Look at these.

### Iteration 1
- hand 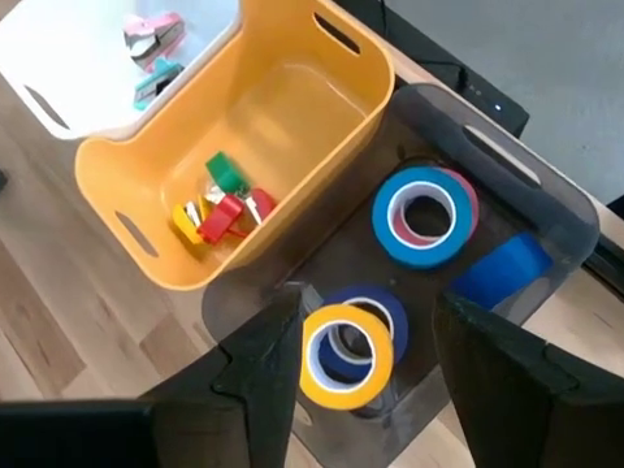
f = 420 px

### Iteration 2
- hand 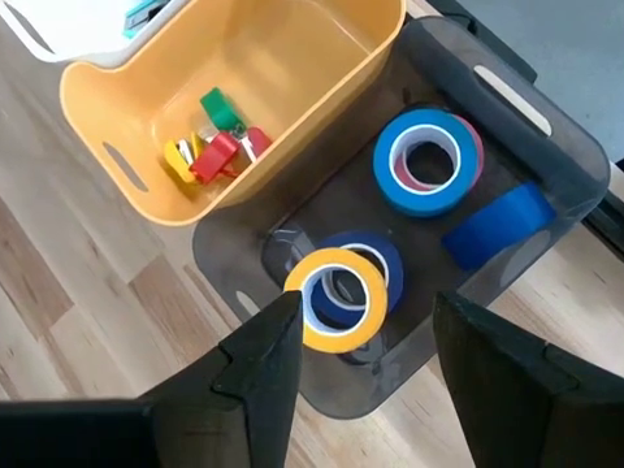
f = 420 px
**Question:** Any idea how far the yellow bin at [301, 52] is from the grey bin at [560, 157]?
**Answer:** Looks like 20.3 centimetres.

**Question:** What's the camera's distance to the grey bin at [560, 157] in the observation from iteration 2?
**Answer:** I'd estimate 22.6 centimetres.

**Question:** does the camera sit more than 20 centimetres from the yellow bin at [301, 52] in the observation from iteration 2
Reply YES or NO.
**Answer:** YES

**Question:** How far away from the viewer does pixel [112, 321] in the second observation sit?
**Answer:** Somewhere near 33.6 centimetres.

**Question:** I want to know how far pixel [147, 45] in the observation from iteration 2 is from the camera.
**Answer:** I'd estimate 30.3 centimetres.

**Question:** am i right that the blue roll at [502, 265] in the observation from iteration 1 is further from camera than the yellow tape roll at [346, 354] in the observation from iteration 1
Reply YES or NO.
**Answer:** NO

